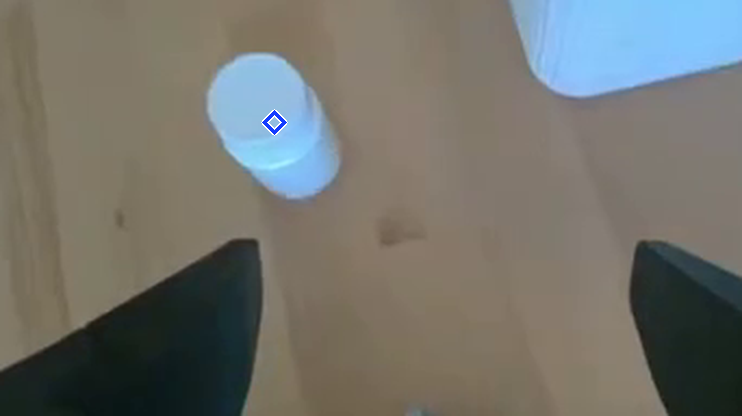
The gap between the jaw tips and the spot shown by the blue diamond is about 145 mm.
